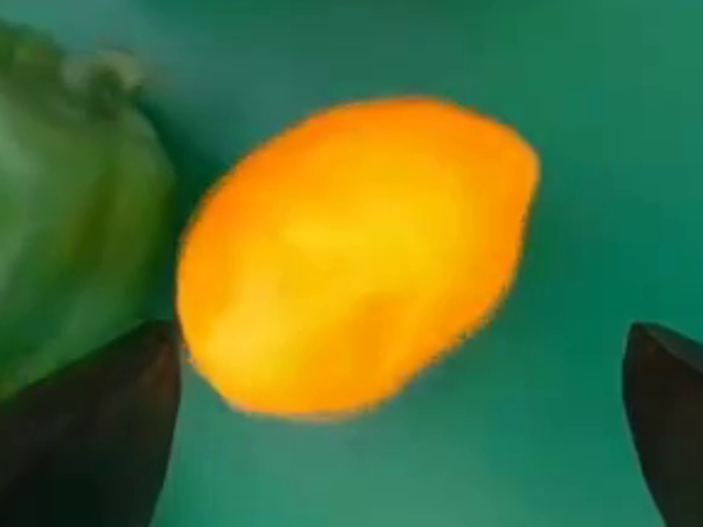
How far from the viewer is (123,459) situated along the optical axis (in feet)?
0.282

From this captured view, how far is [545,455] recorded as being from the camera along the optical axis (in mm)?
182

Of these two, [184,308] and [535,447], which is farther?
[535,447]

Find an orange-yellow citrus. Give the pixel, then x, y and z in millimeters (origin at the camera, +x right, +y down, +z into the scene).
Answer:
[355, 252], at (1, -2, 133)

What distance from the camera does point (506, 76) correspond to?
185mm

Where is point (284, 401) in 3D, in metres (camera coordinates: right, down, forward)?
(-0.012, 0.024, 0.140)

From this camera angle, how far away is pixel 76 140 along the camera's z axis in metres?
0.150

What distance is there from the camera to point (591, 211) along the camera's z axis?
0.180 meters

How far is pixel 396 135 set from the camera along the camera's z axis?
0.141m

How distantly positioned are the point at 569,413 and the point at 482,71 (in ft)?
0.267

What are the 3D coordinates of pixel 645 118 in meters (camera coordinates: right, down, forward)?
(0.067, -0.033, 0.178)

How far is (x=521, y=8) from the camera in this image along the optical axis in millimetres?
184

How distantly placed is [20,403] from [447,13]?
14.4 cm

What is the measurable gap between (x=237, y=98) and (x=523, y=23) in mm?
72

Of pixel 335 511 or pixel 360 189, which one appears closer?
pixel 360 189

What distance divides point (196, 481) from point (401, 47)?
0.389 feet

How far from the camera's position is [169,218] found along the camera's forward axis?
17.3 cm
